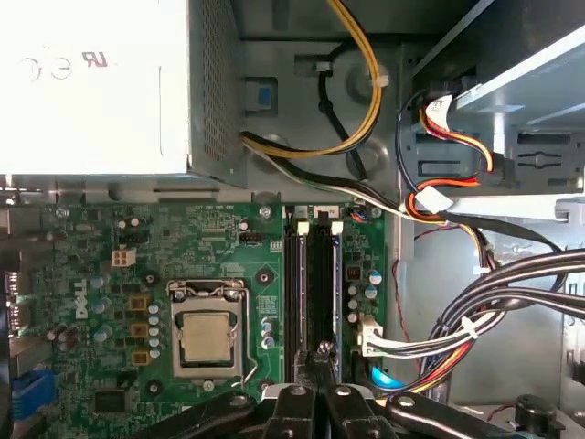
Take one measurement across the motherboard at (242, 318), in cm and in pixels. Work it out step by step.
Real size ≈ 24.2 cm
Edges: (18, 323), (384, 315)
Size in the image = √((384 - 18)² + (323 - 315)²) = 366 px
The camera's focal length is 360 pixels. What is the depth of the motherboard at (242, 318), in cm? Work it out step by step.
Depth = focal length · real size / size in the image = 360 · 24.2 / 366 = 23.8 cm
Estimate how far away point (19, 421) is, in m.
0.23
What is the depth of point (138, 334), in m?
0.23
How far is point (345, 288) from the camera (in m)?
0.24
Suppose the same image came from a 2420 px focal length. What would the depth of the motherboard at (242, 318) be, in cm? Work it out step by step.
Depth = focal length · real size / size in the image = 2420 · 24.2 / 366 = 160.0 cm
